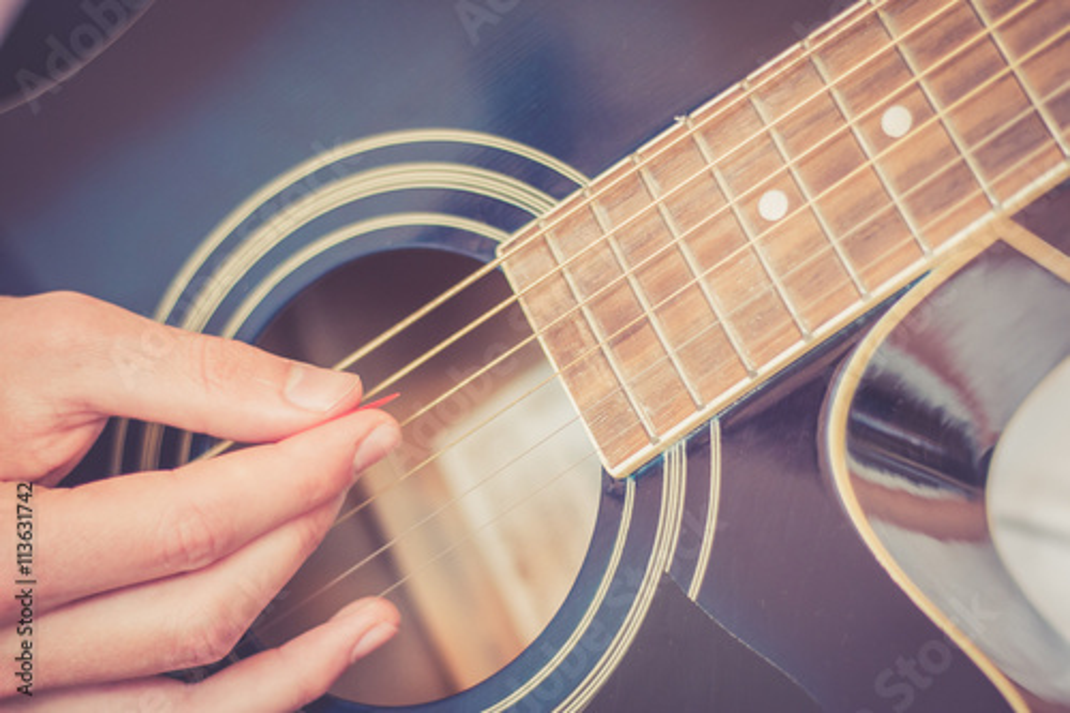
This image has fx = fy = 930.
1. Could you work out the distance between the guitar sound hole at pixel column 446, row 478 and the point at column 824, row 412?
3.3 inches.
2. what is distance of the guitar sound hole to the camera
8.3 inches.
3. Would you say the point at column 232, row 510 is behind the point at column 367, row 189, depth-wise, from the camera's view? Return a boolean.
False
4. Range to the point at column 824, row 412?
7.2 inches.
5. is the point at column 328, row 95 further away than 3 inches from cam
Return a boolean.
True
